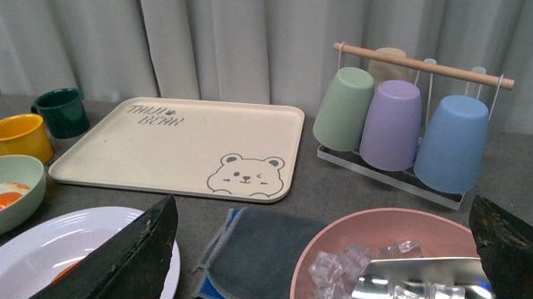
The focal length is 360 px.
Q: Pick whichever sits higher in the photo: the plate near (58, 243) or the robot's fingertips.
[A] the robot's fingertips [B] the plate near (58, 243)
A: [A]
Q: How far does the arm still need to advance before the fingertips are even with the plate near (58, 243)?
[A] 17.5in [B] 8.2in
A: [B]
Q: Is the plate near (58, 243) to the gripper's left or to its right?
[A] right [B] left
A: [B]
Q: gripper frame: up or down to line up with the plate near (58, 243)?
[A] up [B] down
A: [B]
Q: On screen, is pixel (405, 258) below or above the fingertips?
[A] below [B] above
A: [A]
